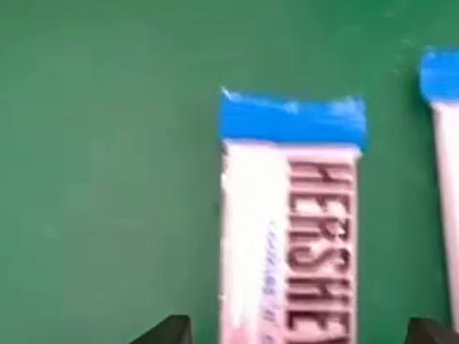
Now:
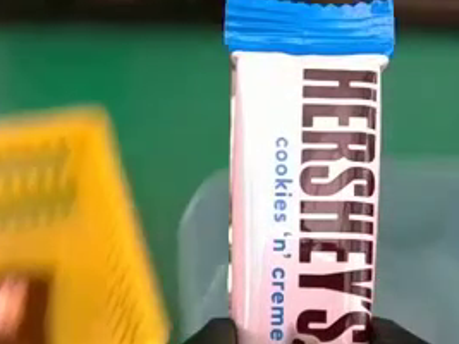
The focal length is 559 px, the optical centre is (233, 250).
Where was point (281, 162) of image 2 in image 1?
moved
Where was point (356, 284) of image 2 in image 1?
moved
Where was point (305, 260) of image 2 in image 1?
moved
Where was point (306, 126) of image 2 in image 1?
moved
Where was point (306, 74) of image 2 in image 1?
moved
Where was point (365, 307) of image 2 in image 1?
moved
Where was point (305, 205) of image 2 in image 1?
moved
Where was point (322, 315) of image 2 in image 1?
moved
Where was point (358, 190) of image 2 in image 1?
moved
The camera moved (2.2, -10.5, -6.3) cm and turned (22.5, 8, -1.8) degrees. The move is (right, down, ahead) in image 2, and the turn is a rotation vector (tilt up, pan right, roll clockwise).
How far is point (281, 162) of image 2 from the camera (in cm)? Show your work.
In image 1: it moved, so can't triangulate
Depth by eye ≈ 9.8 cm
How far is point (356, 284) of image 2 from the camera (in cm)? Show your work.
In image 1: it moved, so can't triangulate
Depth by eye ≈ 9.6 cm
